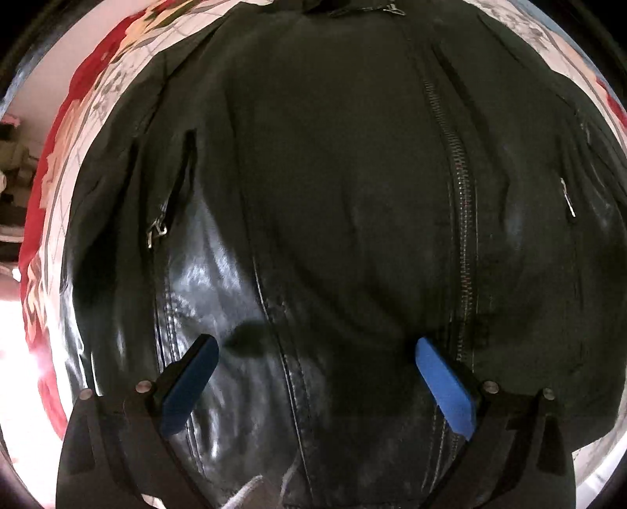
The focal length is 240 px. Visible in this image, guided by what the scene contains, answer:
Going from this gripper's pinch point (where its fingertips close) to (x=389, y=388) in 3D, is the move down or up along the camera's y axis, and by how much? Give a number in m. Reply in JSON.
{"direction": "down", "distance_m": 0.033}

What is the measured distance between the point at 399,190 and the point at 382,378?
104 millimetres

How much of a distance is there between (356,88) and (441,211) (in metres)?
0.10

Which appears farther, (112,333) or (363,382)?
(112,333)

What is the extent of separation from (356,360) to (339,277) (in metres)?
0.05

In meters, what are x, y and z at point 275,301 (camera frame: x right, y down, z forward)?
(-0.021, 0.019, 0.129)

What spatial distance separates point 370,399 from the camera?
117 mm

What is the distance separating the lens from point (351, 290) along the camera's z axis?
12.4 centimetres

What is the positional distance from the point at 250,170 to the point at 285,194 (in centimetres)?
3.2

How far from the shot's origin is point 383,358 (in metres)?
0.12

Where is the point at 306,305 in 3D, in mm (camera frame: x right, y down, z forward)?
(-4, 20, 127)

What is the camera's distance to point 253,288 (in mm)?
131

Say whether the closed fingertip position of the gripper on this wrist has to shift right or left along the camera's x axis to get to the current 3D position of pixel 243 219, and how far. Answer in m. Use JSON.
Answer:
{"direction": "left", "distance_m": 0.042}

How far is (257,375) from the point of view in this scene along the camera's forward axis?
0.13 m

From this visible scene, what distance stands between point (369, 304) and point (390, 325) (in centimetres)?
1.6

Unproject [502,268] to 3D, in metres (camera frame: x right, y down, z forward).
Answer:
(0.111, 0.001, 0.110)

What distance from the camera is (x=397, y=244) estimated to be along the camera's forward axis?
0.12m

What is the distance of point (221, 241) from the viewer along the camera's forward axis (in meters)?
0.14

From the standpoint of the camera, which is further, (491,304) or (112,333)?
(112,333)

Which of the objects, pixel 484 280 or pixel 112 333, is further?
pixel 112 333

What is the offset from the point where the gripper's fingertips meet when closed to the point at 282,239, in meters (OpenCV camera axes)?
(-0.018, -0.050, 0.002)

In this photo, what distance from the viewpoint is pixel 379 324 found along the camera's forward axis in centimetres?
12.1

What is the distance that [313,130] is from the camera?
0.442 feet

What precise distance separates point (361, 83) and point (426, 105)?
0.05 meters

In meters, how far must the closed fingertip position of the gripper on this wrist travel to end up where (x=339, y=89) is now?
0.16
